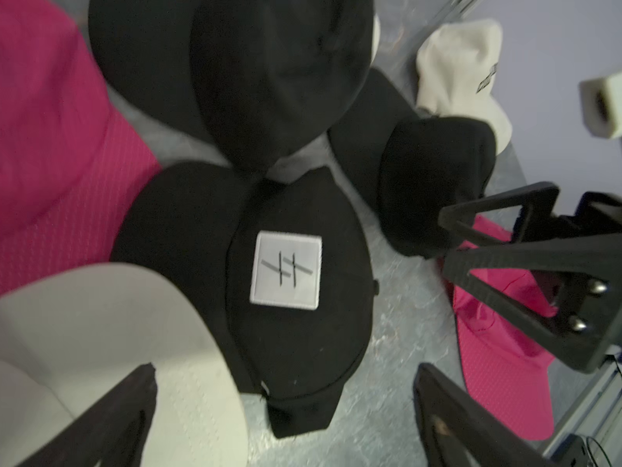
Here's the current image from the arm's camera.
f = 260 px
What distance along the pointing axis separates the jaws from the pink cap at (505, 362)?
149 mm.
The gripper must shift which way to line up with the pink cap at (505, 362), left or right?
Right.
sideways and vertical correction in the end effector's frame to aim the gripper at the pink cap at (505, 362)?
Right by 270 mm, down by 185 mm.
